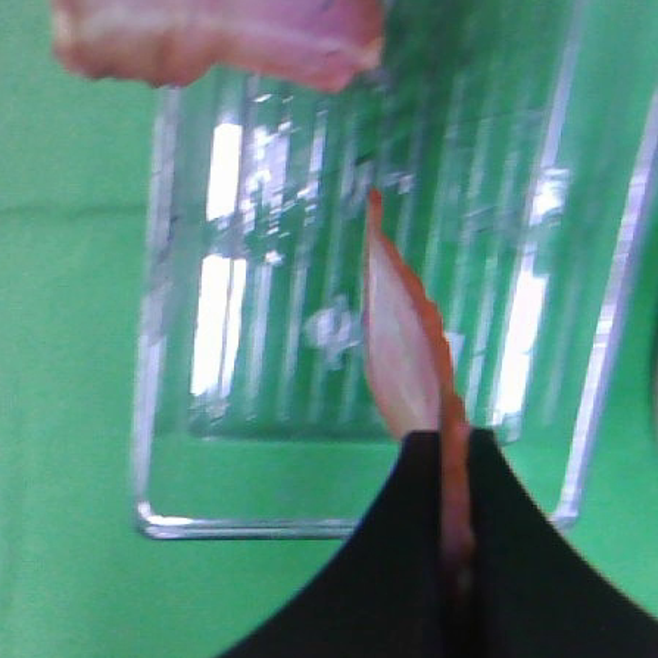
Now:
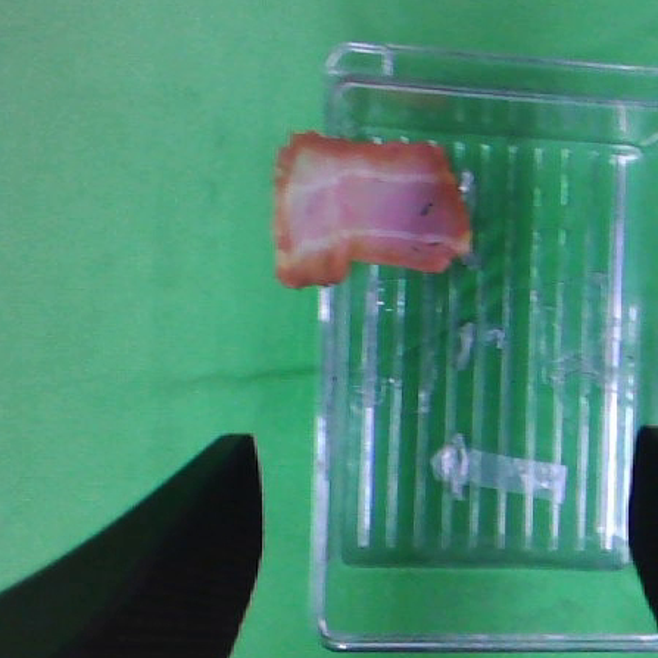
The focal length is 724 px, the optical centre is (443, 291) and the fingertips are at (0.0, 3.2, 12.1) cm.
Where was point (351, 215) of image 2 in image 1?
out of view
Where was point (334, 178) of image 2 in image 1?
out of view
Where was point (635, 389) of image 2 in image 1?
[553, 252]
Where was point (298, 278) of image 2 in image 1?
[94, 62]
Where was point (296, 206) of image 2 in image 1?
out of view
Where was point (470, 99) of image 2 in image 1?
out of view
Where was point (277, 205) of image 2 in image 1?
out of view
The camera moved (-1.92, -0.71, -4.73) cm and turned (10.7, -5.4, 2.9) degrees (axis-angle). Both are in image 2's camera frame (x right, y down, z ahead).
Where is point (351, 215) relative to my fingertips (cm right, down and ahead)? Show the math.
Same point in image 1: out of view, so can't triangulate
Depth: about 27.1 cm
Right of the camera = (x - centre x) * depth / focal length = (351 - 443) * 27.1 / 724 = -3.4 cm
Down from the camera = (y - centre y) * depth / focal length = (215 - 291) * 27.1 / 724 = -2.8 cm
From the fingertips = (right, down, depth) - fingertips = (-3.4, -2.8, 27.1) - (0.0, 3.2, 12.1) = (-3.4, -6.0, 15.0) cm
Would the fingertips close on that exact spot? no
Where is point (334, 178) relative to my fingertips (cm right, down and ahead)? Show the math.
Same point in image 1: out of view, so can't triangulate
Depth: about 22.7 cm
Right of the camera = (x - centre x) * depth / focal length = (334 - 443) * 22.7 / 724 = -3.4 cm
Down from the camera = (y - centre y) * depth / focal length = (178 - 291) * 22.7 / 724 = -3.5 cm
From the fingertips = (right, down, depth) - fingertips = (-3.4, -3.5, 22.7) - (0.0, 3.2, 12.1) = (-3.4, -6.7, 10.6) cm
Would the fingertips close on that exact spot? no
